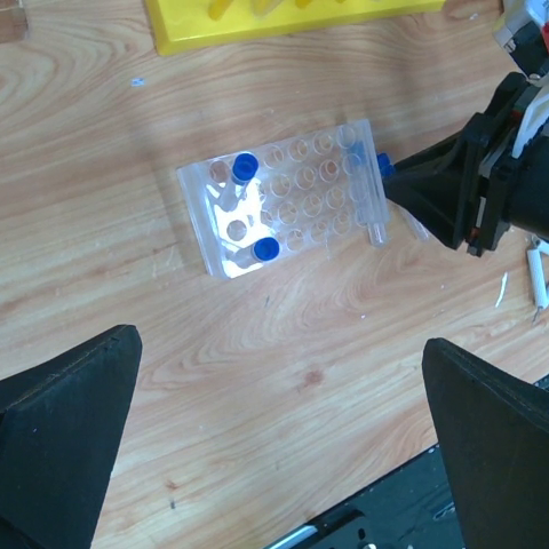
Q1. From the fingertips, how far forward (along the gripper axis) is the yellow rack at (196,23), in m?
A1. 0.239 metres

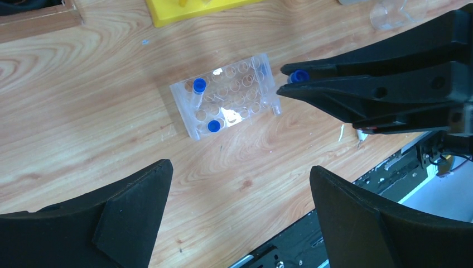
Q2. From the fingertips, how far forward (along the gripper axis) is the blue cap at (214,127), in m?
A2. 0.093 metres

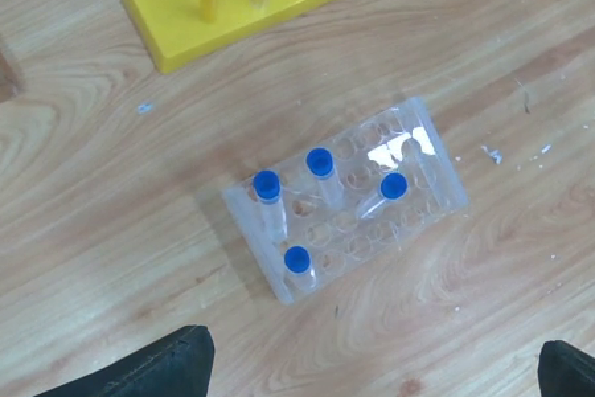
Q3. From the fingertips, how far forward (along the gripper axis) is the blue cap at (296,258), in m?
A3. 0.107 metres

